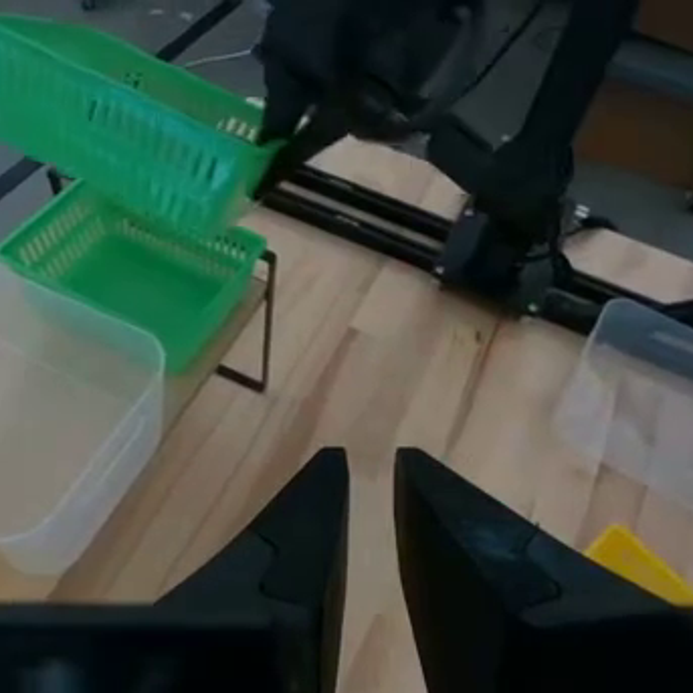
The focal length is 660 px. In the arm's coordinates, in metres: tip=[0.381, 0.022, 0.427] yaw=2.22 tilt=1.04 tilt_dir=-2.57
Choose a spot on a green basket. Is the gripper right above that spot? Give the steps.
Green basket: at (134, 267)
Going straight down, the gripper lands: below the image
Offset right in the image ≈ -0.122 m
Offset up in the image ≈ 0.324 m
Image right, in the arm's axes = (cos(yaw), sin(yaw)) = (cos(2.22), sin(2.22)) = (-0.605, 0.797)
Image up, in the arm's axes = (-sin(yaw), cos(yaw)) = (-0.797, -0.605)
Move = offset right × image right + offset up × image up = -0.122 × (-0.605, 0.797) + 0.324 × (-0.797, -0.605) = (-0.184, -0.293) m
Target = tip + move = (0.381, 0.022) + (-0.184, -0.293) = (0.197, -0.271) m
Distance to move = √((-0.184)² + (-0.293)²) = 0.346 m
Lined up (within 0.02 m)? 0.346 ≥ 0.02, so no
